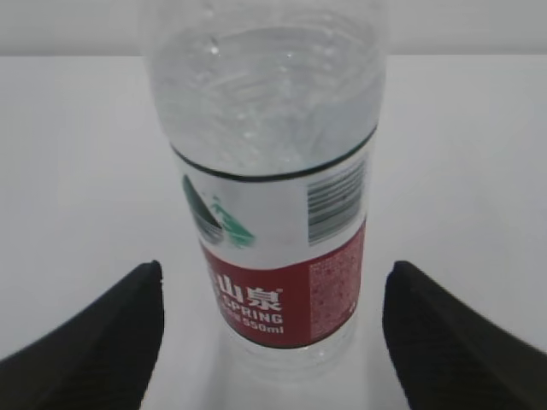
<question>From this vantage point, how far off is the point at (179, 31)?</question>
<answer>43.5 centimeters</answer>
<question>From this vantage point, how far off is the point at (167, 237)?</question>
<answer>25.4 centimeters</answer>
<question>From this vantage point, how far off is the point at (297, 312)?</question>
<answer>14.6 centimeters</answer>
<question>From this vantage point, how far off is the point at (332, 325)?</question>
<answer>16.2 centimeters</answer>
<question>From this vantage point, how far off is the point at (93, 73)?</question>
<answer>42.4 centimeters</answer>
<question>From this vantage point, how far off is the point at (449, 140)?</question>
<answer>30.3 centimeters</answer>
